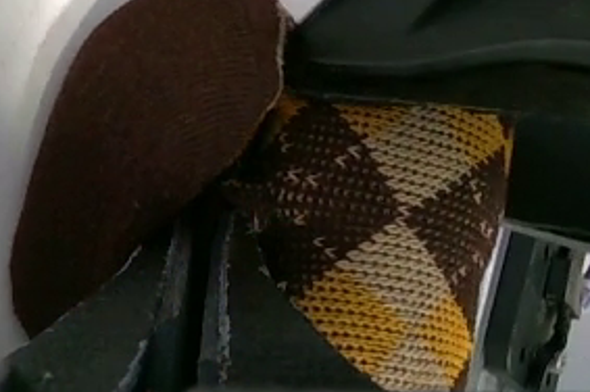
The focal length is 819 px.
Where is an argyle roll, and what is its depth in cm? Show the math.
Position in the image: (403, 228)
Edges: (44, 135), (502, 210)
Apparent size = sqrt((502 - 44)^2 + (210 - 135)^2) = 464 px
Real size: about 8.4 cm
Distance from the camera = focal length * real size / apparent size = 819 * 8.4 / 464 = 14.8 cm
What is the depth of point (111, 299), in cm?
9.7
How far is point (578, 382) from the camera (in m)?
0.407
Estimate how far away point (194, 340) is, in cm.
9.0
